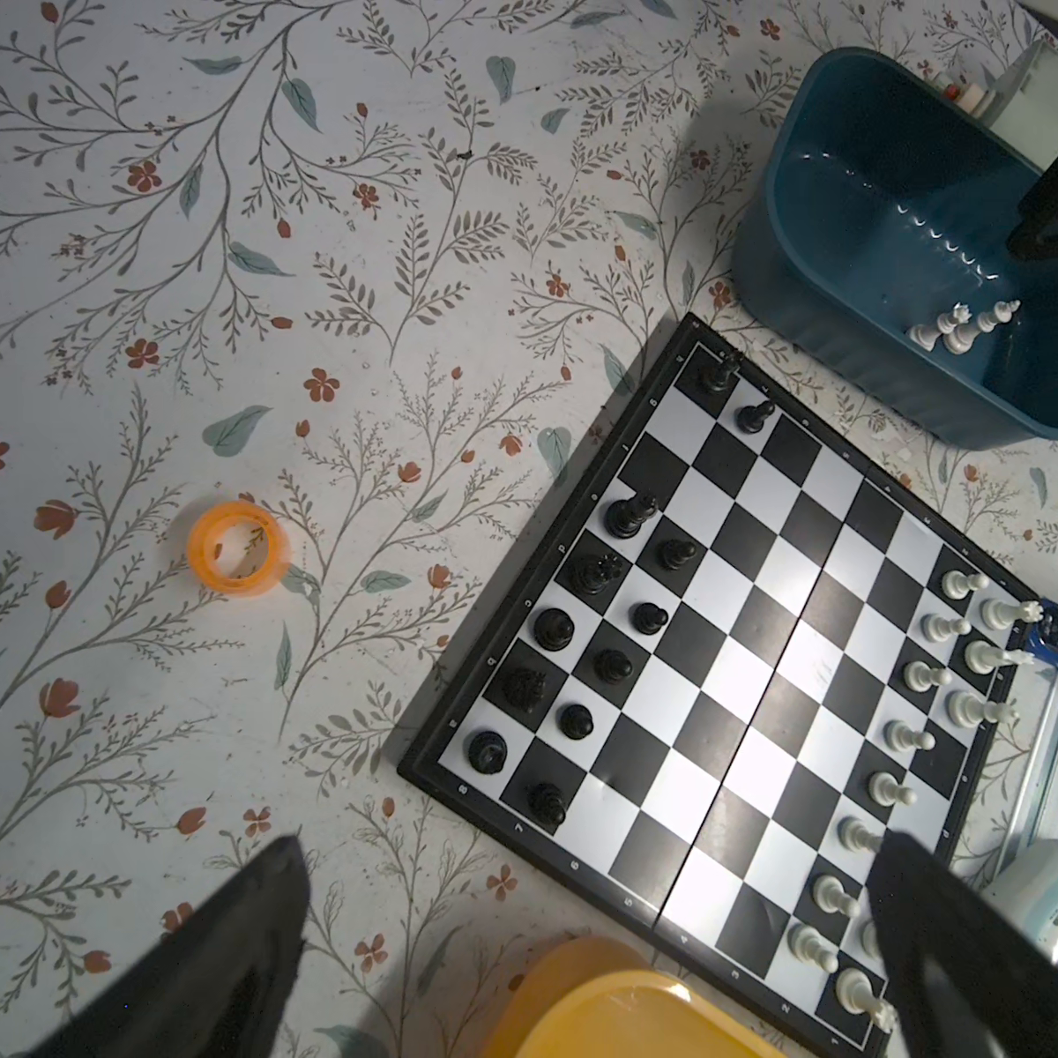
Operator: Pulling the black-and-silver checked chessboard @ column 720, row 769 toward the side edge of the photo it's farthest from: left or right?
Robot: left
Operator: Suppose a half-photo thumbnail must exclude the deep teal plastic tray @ column 879, row 222. Which half, left or right, should it show?
Robot: left
Operator: Which vertical edge of the picture, right or left, is nearest to the deep teal plastic tray @ column 879, row 222?
Robot: right
Operator: Would the black-and-silver checked chessboard @ column 720, row 769 mostly fit inside a crop of the image's right half?
Robot: yes
